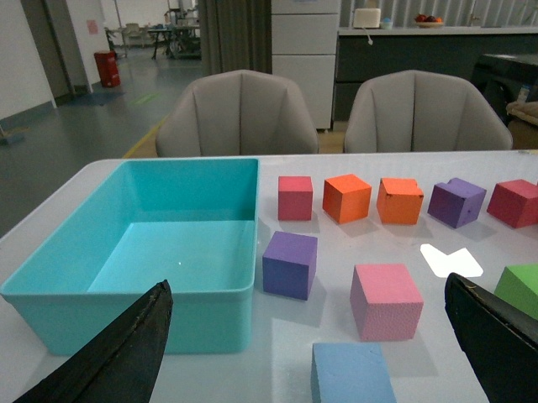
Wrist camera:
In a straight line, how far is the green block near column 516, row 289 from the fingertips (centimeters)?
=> 38.8
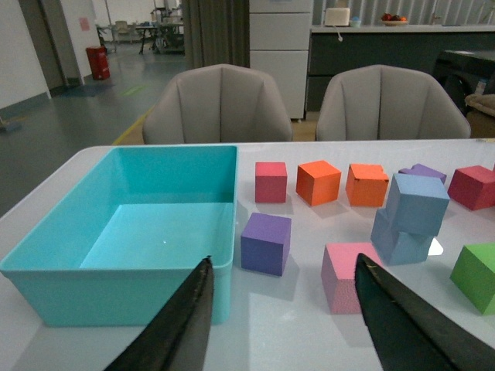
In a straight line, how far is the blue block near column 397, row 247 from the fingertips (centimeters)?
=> 38.8
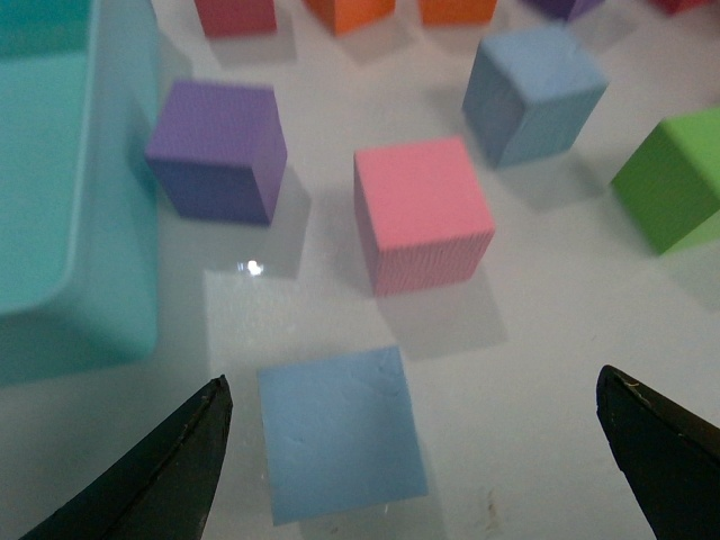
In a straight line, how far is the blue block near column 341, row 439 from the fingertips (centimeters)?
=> 8.4
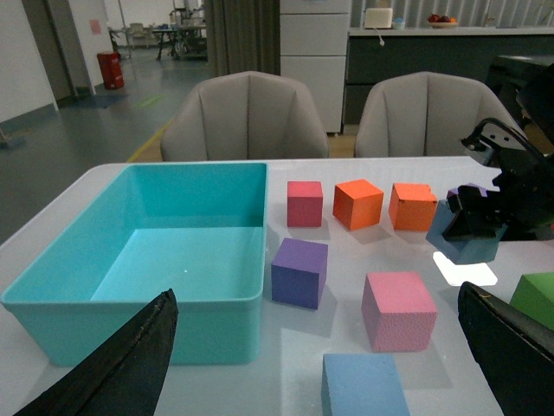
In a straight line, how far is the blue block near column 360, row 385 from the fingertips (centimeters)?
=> 21.7
